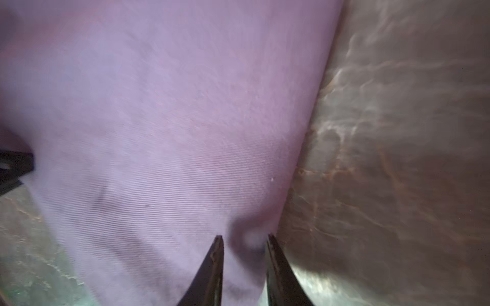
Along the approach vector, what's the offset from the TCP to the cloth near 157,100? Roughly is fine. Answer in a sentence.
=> Along where the gripper points, the separation between its tips and the cloth near 157,100 is 0.05 metres.
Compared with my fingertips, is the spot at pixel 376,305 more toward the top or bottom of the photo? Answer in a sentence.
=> The spot at pixel 376,305 is closer to the bottom edge than the fingertips.
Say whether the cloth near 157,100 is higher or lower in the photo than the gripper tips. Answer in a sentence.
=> The cloth near 157,100 is higher in the photo.
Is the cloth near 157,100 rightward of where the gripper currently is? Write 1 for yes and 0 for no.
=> 0
